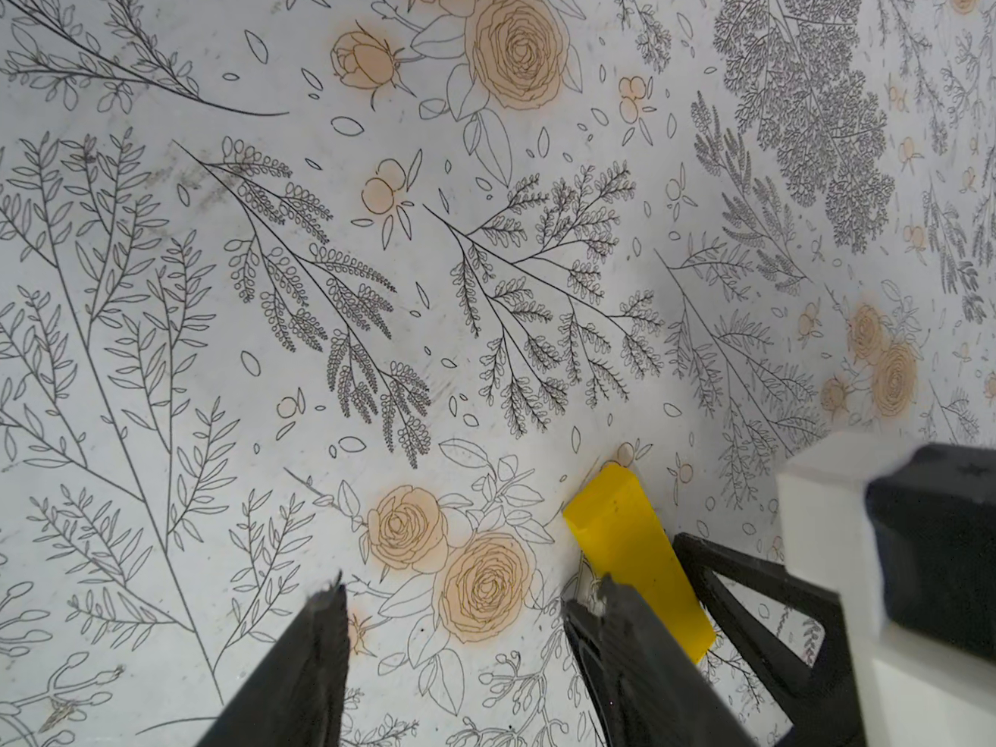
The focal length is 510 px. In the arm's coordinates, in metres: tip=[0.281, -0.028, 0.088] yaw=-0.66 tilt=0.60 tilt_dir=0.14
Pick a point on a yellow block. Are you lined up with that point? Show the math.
Yellow block: pixel (611, 516)
Spot straight below the gripper: (360, 473)
Error right in the picture: about 0.092 m
Error up in the picture: about -0.025 m
Picture right, in the arm's axes = (cos(yaw), sin(yaw)) = (cos(-0.66), sin(-0.66)) = (0.790, -0.613)
Picture up, in the arm's axes = (-sin(yaw), cos(yaw)) = (0.613, 0.790)
Move = error right * picture right + error up * picture up = 0.092 * (0.790, -0.613) + (-0.025) * (0.613, 0.790) = (0.057, -0.076) m
Target = tip + move = (0.281, -0.028) + (0.057, -0.076) = (0.338, -0.104) m
Length of the move = sqrt(0.057^2 + (-0.076)^2) = 0.095 m
Lined up (within 0.02 m)? 0.095 >= 0.02, so no
